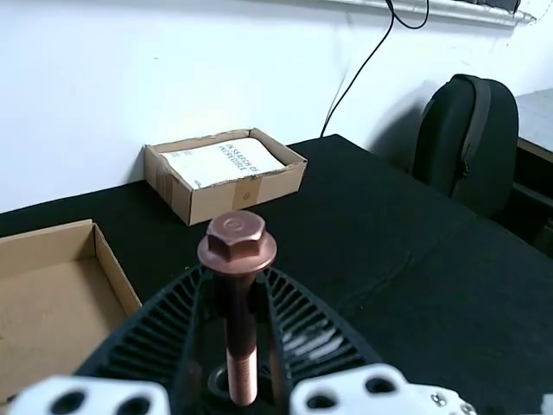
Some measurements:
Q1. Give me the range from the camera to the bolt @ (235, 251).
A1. 0.106 m

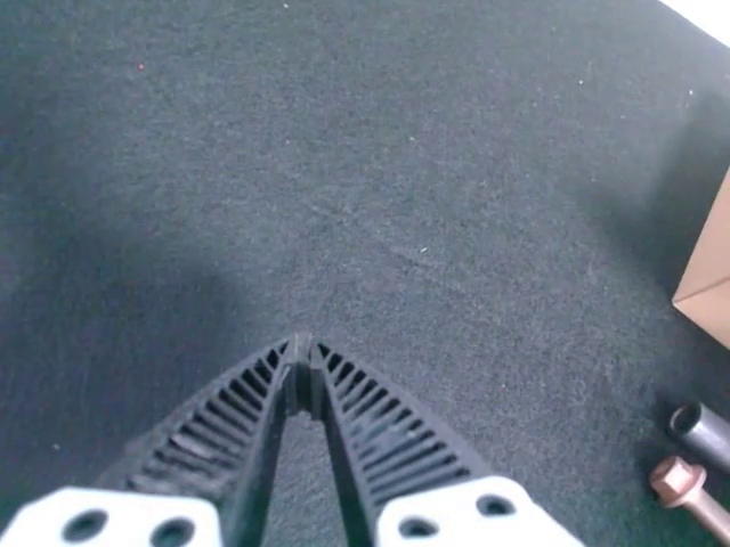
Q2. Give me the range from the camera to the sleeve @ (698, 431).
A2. 0.190 m

